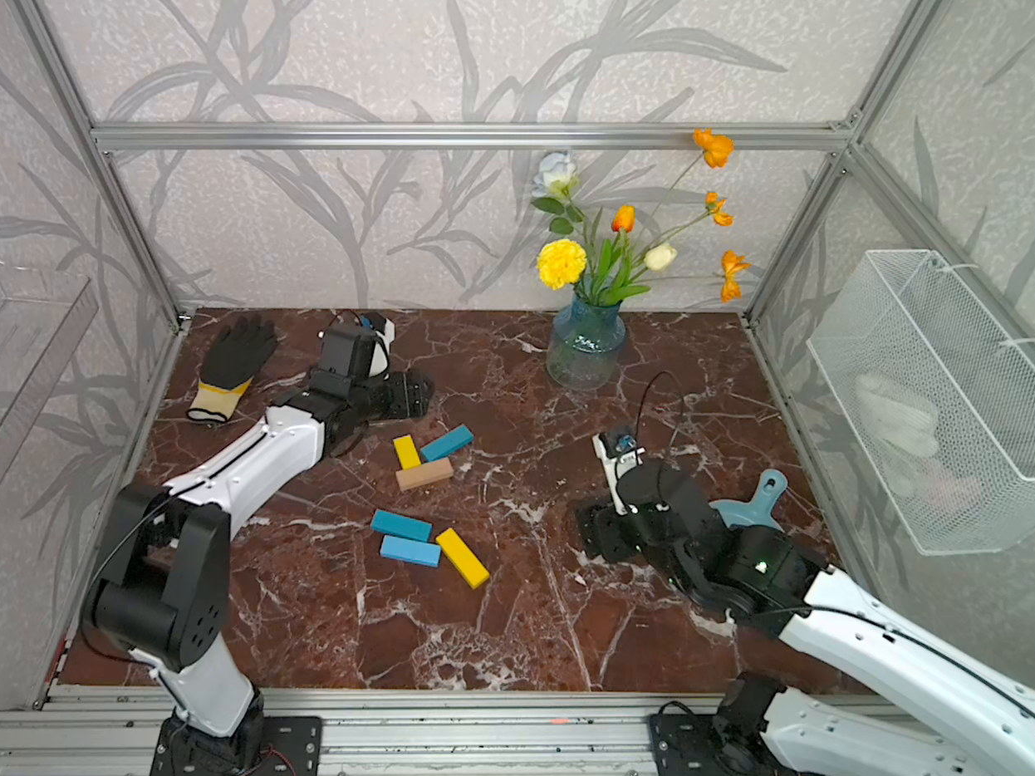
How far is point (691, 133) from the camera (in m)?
0.90
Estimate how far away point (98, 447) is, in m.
1.03
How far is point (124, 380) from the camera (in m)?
1.12
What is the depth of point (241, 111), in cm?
95.3
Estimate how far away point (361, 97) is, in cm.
94.1
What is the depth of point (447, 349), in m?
1.19
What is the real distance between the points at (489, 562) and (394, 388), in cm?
30.7
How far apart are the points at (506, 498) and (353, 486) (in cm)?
24.7
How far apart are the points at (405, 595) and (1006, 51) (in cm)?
102.4
